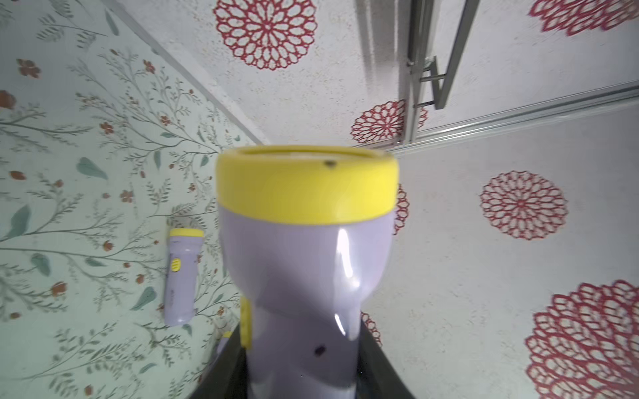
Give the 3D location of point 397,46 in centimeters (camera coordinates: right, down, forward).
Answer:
(17.3, -26.5, 41.5)

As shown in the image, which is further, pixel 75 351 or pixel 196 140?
pixel 196 140

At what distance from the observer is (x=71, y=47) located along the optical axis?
247 millimetres

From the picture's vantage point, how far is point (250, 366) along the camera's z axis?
0.070 metres

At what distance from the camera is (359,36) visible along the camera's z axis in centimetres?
39.5

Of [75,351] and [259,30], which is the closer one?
[75,351]

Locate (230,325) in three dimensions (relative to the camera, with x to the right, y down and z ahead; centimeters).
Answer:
(-13.5, 22.0, 41.2)

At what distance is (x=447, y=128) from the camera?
658 millimetres

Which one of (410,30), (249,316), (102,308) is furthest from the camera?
(410,30)

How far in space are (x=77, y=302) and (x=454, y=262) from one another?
0.736 metres

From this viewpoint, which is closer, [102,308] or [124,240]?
[102,308]

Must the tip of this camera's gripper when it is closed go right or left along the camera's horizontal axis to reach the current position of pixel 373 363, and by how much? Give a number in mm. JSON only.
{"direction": "right", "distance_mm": 21}

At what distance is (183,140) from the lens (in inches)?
14.72

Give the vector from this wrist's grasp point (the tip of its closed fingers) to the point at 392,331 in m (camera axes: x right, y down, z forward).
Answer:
(0.241, 0.293, 0.516)

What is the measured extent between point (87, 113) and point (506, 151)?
2.894 feet

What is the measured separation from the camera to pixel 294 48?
41.0 cm

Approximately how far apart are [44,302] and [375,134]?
71.0cm

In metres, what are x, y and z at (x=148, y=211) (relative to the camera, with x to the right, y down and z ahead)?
(-0.210, 0.017, 0.302)

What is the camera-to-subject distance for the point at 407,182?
2.268ft

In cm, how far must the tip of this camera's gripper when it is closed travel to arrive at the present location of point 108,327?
27.0

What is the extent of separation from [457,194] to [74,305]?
31.04 inches

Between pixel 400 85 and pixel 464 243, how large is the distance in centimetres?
42.3

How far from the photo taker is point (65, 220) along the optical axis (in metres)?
0.223

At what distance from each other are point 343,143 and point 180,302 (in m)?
0.591

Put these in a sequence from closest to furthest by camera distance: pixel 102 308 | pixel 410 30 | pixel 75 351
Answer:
1. pixel 75 351
2. pixel 102 308
3. pixel 410 30

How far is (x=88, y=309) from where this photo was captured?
0.752 ft

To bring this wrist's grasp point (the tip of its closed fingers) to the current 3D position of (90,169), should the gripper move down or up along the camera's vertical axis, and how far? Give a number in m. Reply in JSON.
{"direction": "up", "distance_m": 0.080}
